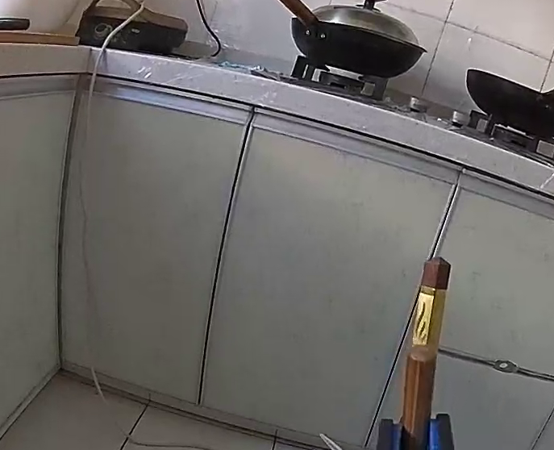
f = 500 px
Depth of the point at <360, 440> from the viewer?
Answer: Roughly 41.2 inches.
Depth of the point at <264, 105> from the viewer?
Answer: Roughly 34.5 inches.
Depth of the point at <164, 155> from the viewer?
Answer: Roughly 37.0 inches.
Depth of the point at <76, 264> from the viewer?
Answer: Roughly 41.1 inches.
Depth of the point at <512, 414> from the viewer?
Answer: Roughly 37.6 inches.
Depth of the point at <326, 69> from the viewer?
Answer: Roughly 44.8 inches.
